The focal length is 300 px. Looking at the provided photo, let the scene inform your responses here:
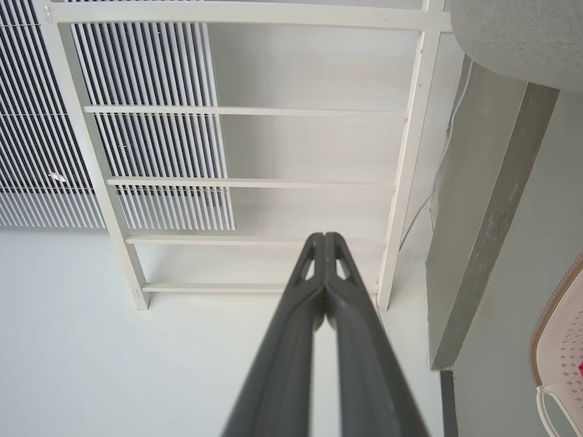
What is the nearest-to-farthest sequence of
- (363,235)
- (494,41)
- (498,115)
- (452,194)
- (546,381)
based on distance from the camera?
(494,41) < (546,381) < (498,115) < (452,194) < (363,235)

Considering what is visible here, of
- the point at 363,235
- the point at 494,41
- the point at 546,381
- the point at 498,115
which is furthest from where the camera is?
the point at 363,235

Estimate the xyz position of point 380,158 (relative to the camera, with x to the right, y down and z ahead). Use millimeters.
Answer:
(315, -211, 1032)

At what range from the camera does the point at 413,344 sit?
1.006m

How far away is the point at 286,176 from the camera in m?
1.097

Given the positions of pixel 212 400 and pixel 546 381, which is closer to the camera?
pixel 546 381

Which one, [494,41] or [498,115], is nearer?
[494,41]

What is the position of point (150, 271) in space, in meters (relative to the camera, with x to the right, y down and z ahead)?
(-0.500, 0.188, 1.104)

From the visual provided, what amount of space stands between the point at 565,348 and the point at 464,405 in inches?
24.97

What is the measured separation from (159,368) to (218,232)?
0.496 m

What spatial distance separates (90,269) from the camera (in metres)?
1.133

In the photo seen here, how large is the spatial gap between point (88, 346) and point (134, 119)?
79.3 centimetres

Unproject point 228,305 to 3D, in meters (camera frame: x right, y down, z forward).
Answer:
(-0.218, 0.307, 1.068)

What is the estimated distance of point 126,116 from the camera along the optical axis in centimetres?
81.9

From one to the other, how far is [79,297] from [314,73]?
1.122 meters

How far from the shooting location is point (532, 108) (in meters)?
0.556

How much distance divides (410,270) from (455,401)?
455 millimetres

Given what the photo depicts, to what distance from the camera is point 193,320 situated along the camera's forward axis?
1061 millimetres

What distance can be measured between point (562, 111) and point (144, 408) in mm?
1382

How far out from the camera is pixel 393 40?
85.3cm

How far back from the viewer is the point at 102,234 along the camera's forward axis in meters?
1.165

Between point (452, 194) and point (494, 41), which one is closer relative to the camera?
point (494, 41)

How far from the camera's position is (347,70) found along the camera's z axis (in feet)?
2.978
